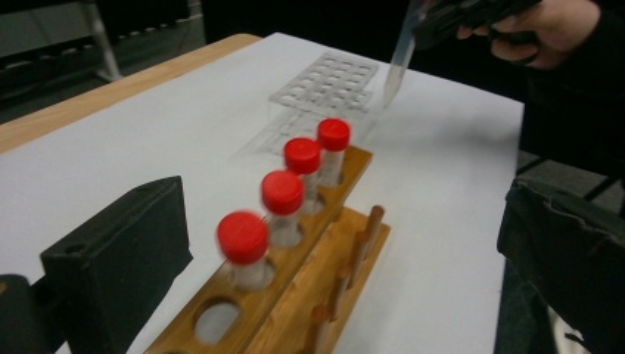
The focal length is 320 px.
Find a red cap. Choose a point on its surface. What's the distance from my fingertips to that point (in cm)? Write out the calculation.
Where the fingertips would meet: at (339, 198), depth ≈ 11.4 cm
Red cap: at (280, 186), depth ≈ 15.1 cm
Ahead = object depth - fingertip depth = 15.1 - 11.4 = 3.7 cm
Right of the fingertips ≈ -2.5 cm
Down from the fingertips ≈ -0.3 cm
Straight-line distance = √(ahead² + right² + down²) = √(3.7² + (-2.5)² + (-0.3)²) = 4.5 cm
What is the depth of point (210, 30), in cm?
152.1
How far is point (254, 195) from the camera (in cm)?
32.9
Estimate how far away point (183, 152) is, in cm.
37.0
